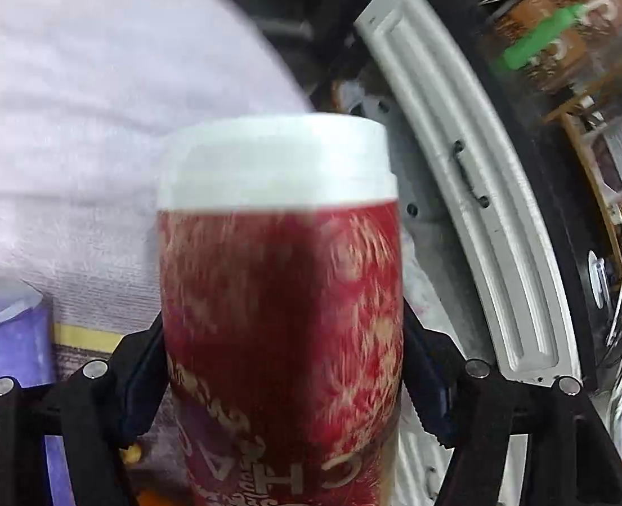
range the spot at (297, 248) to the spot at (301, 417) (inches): 1.5
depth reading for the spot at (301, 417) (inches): 2.9
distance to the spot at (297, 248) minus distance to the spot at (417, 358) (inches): -0.8
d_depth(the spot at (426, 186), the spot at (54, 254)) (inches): 22.9
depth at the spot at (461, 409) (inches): 2.9
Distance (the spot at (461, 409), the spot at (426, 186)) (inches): 28.0
